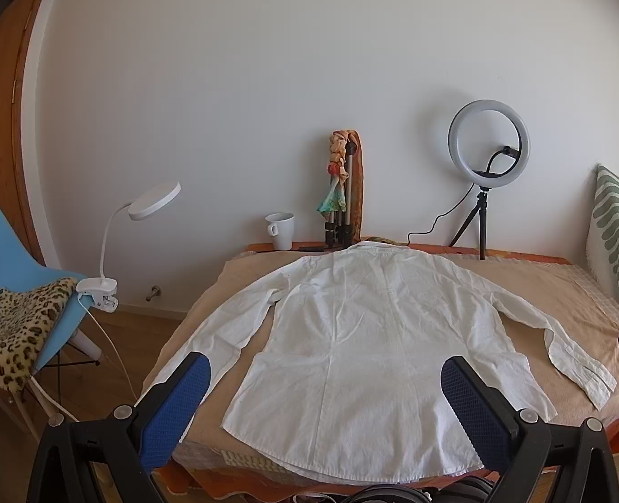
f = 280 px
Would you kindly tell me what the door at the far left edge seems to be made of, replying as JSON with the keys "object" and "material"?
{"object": "door", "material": "wood"}
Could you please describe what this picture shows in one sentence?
A white long-sleeved shirt is spread out in front of two robot gripper jaws, with a mug, a ring light on a tripod and a clip-on lamp nearby.
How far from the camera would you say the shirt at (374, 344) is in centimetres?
~41.4 cm
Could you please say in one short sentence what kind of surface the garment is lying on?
It is lying on a flat surface covered with a tan cloth.
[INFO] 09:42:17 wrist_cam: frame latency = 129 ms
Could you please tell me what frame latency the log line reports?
129 ms
